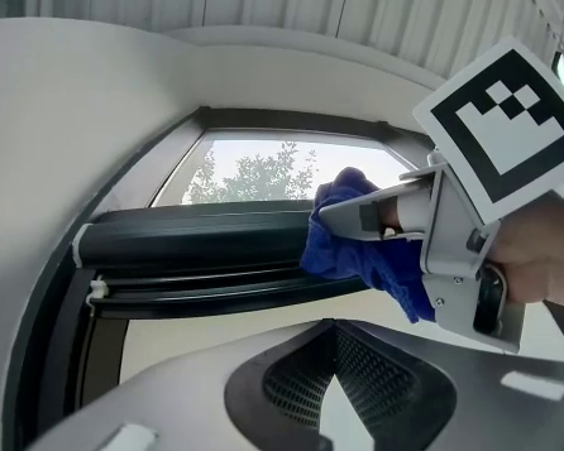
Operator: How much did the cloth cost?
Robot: I can't tell from the photo.
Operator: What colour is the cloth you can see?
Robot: The cloth is blue.
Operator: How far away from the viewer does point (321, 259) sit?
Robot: ~0.162 metres
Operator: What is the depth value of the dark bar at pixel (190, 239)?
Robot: ~0.190 metres
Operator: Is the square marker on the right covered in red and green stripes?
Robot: No, it's black and white.
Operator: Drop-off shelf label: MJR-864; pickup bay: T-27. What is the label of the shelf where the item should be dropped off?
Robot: MJR-864
